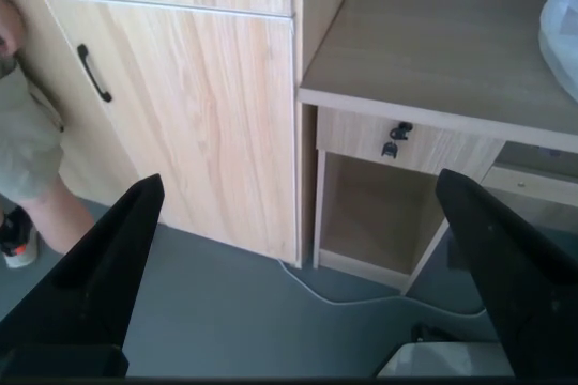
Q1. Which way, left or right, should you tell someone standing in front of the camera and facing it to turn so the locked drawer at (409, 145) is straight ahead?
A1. Left

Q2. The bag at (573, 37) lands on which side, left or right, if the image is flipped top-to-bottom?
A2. Right

